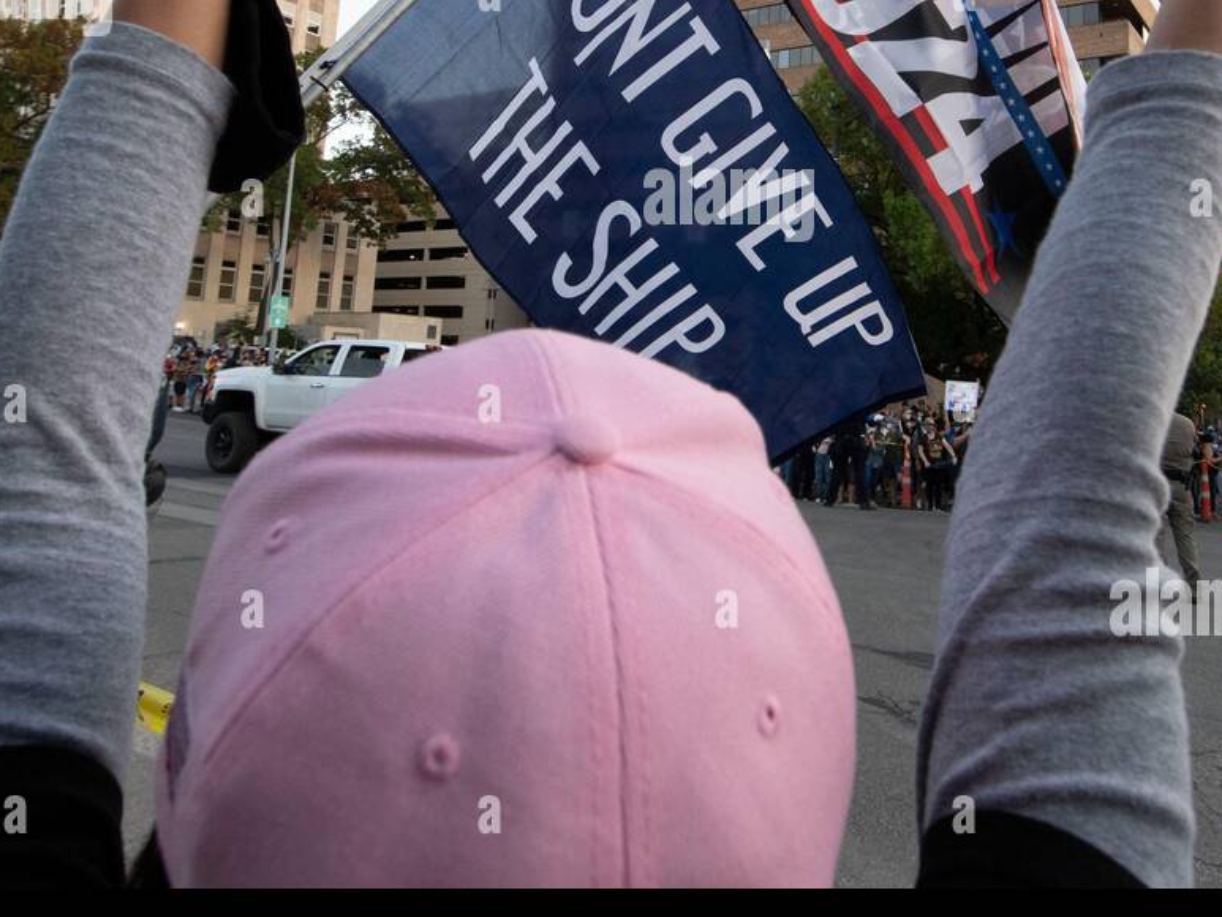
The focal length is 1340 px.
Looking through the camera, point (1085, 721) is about 46.6cm away.
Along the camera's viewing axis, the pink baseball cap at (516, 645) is 40.0cm out.
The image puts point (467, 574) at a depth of 40.9cm.
